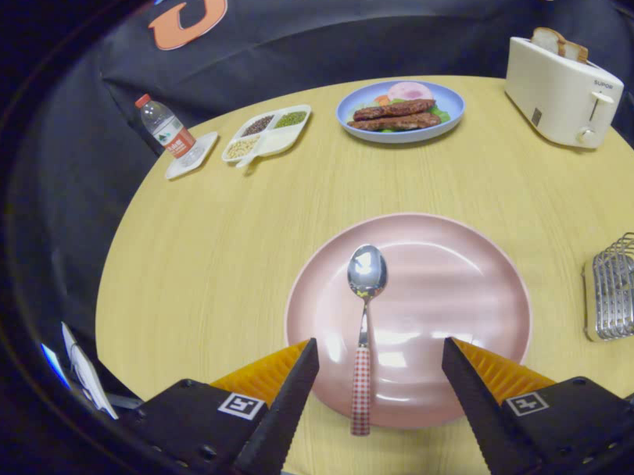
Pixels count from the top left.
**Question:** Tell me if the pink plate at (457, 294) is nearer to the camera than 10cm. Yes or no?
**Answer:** no

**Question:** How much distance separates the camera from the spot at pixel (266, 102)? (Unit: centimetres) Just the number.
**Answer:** 55

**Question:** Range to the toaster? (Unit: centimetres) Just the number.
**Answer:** 14

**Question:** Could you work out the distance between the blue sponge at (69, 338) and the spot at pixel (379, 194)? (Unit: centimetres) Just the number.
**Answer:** not visible

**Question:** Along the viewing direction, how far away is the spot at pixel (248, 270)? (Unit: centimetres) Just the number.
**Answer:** 28

